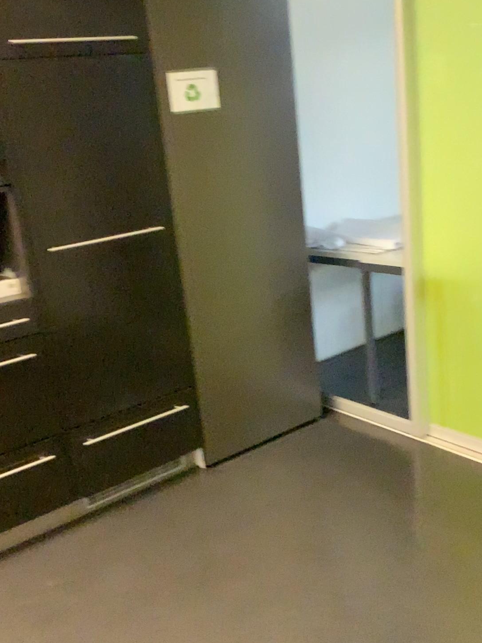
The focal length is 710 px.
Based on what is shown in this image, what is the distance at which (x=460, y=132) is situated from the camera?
2558 mm

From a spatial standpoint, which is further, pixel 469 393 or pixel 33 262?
pixel 469 393

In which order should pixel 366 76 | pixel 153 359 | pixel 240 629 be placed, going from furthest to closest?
1. pixel 366 76
2. pixel 153 359
3. pixel 240 629

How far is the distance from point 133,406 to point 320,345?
163 cm

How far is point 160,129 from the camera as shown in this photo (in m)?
2.61

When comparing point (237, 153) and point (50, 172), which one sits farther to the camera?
point (237, 153)

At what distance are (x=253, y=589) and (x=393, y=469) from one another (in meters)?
0.89

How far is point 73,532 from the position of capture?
258 cm

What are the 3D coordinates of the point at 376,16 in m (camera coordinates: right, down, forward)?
(0.75, -1.68, 3.91)

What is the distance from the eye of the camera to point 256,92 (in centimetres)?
289

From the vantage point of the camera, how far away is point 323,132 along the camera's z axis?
3.95 metres

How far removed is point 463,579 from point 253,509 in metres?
0.80

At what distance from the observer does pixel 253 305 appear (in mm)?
3032

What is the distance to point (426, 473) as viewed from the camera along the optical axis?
9.07ft

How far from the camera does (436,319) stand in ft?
9.55

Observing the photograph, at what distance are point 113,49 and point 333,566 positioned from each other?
73.7 inches

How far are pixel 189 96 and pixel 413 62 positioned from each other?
834 millimetres

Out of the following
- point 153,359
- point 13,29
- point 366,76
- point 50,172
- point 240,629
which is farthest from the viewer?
point 366,76

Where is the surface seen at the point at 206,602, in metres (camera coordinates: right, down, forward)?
(-0.10, 0.84, 2.14)

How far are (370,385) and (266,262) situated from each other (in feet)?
3.41

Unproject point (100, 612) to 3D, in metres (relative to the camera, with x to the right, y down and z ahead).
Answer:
(-0.42, 0.88, 2.14)

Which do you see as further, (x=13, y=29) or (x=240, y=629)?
(x=13, y=29)

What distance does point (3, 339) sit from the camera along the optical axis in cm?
237
